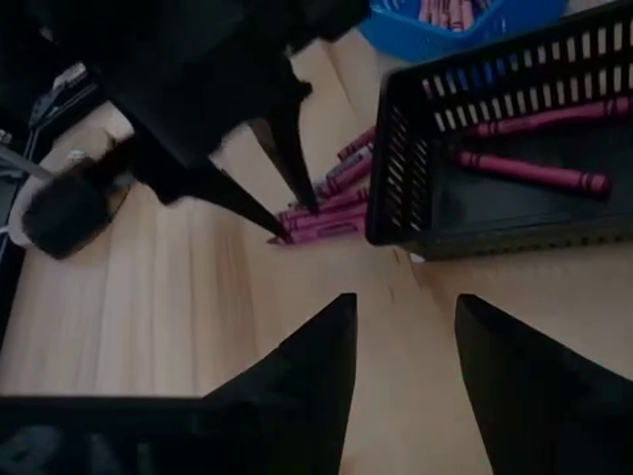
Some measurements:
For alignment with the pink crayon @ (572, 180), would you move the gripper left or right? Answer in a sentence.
With respect to the fingers, the pink crayon @ (572, 180) is located on the right.
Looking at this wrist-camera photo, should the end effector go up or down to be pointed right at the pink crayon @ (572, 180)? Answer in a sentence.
In image space, the end effector points at the pink crayon @ (572, 180) after moving up.
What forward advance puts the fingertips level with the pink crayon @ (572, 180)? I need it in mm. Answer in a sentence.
The remaining forward travel before the fingers are even with the pink crayon @ (572, 180) is 119 mm.
